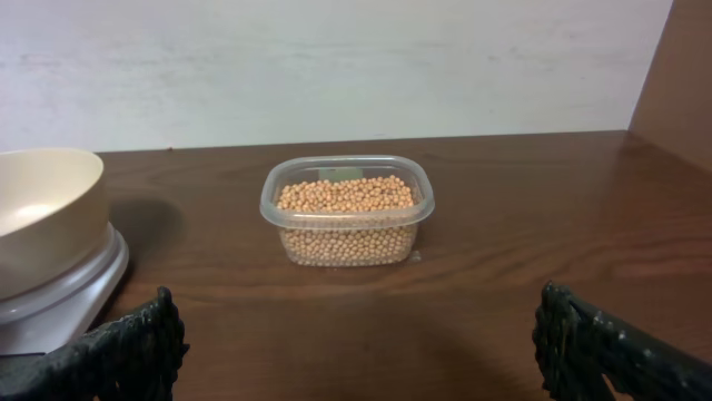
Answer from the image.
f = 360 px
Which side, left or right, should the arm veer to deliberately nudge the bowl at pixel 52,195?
left
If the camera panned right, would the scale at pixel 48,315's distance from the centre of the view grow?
yes
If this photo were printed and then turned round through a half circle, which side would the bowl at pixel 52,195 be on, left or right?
right
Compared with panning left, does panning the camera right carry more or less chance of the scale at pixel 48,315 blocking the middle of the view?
less
